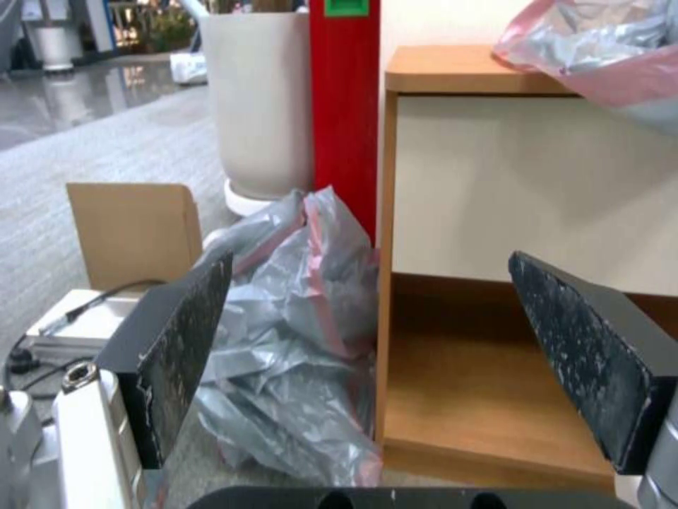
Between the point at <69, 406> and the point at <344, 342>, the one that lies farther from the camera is the point at <344, 342>.
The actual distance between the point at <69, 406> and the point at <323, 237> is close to 414 mm.
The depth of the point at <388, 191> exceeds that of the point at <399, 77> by 52 mm.
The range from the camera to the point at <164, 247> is 795 mm.
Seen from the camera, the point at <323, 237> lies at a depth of 478 mm.
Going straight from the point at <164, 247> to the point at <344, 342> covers 516 mm.
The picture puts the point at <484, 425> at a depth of 493 mm.
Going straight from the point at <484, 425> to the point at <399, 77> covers 386 mm.
